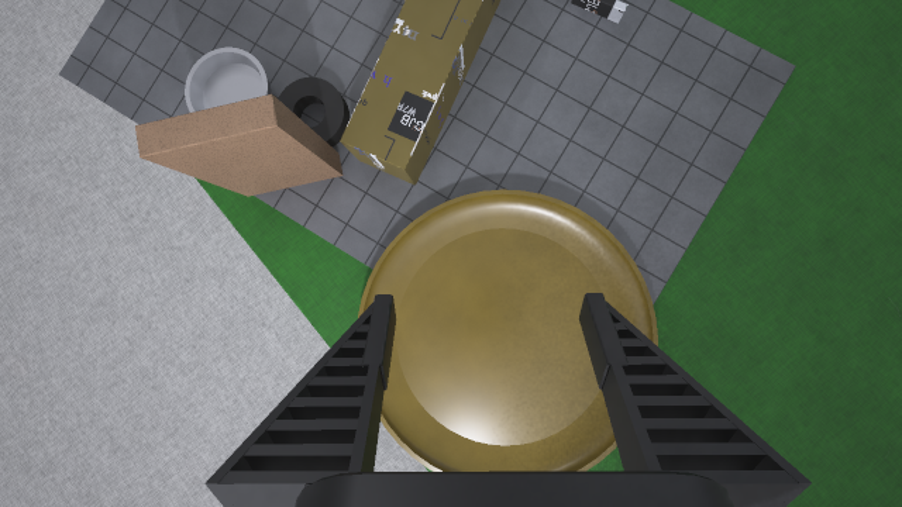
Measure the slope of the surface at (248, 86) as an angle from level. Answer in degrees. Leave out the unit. 0
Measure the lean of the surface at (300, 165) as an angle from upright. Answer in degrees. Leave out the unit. 0
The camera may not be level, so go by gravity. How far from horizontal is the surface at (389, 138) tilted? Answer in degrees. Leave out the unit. 0
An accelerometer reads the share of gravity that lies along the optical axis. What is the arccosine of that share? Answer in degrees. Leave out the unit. 5
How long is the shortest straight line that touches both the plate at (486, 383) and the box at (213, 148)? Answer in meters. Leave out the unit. 0.086
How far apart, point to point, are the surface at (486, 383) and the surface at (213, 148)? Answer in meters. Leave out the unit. 0.301
